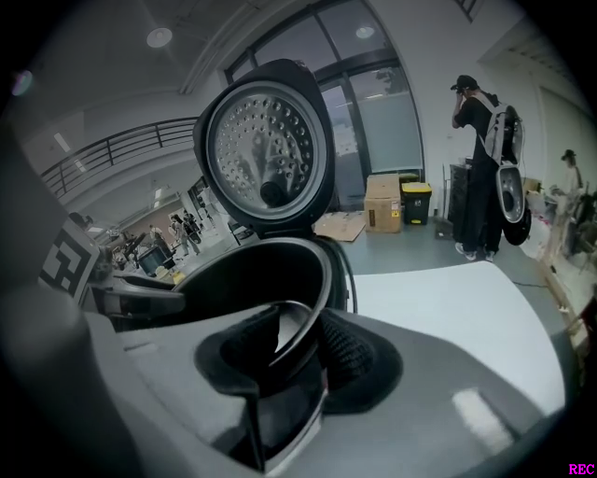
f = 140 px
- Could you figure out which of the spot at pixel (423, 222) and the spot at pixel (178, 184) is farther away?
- the spot at pixel (178, 184)
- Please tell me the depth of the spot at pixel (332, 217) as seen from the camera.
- 2.64 metres
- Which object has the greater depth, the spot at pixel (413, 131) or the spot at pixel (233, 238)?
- the spot at pixel (233, 238)
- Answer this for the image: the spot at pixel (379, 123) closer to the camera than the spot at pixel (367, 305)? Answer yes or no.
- no
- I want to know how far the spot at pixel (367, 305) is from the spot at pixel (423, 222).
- 2.11 metres
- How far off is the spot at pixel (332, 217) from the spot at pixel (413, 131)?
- 2.03 metres
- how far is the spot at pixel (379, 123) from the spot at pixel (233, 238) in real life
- 4.03 metres
